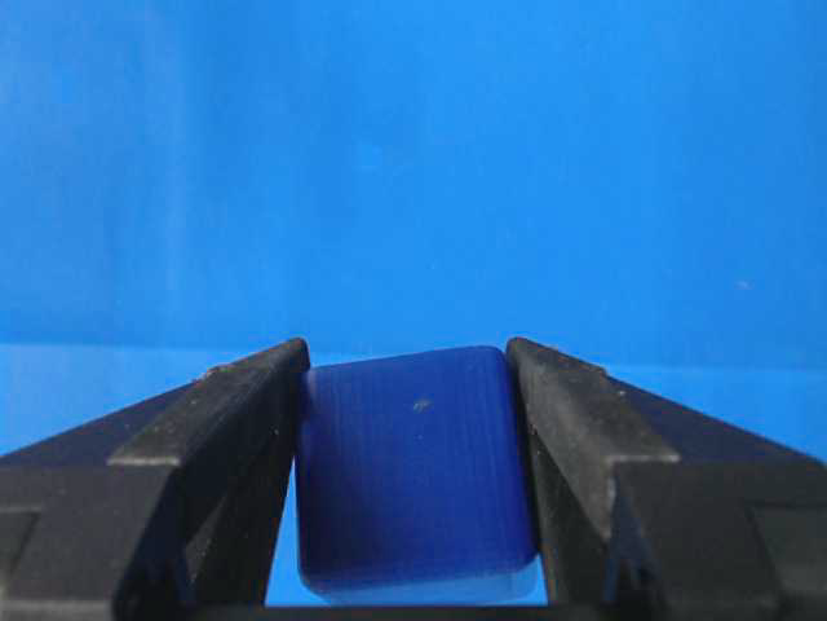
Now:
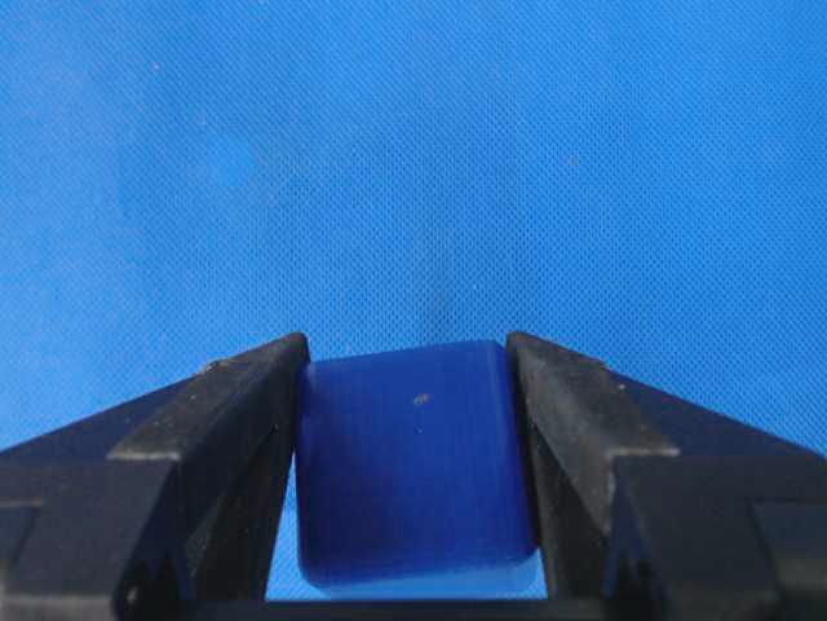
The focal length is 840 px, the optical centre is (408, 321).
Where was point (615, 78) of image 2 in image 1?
[585, 104]
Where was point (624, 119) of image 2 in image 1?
[590, 129]
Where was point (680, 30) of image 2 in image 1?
[623, 78]
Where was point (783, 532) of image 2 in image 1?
on the gripper
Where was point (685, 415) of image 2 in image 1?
on the gripper
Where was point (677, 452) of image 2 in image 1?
on the gripper
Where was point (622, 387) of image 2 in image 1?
on the gripper
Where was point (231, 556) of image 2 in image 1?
on the gripper
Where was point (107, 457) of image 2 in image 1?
on the gripper
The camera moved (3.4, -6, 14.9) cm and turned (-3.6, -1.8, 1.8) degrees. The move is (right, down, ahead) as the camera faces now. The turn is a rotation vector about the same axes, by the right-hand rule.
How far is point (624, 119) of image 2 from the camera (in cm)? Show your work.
Match in image 1: (590, 129)
Lens distortion: small
Corrected for the turn = (590, 129) rotated by (3.6, 1.8, -1.8) degrees = (614, 65)
Parallax in y = 65 - 119 = -54 px
Pixels from centre = 65 - 321 = -256 px
Depth = (focal length * move down - pixels from centre * move ahead) / parallax = (840 * (-6) - (-256) * 14.9) / (-54) = (-5040 - (-3814.4)) / (-54) = -1225.6 / (-54) = 22.7 cm
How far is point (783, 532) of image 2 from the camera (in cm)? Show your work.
Match in image 1: it moves with the camera, so can't triangulate
Estimated depth: about 7.8 cm
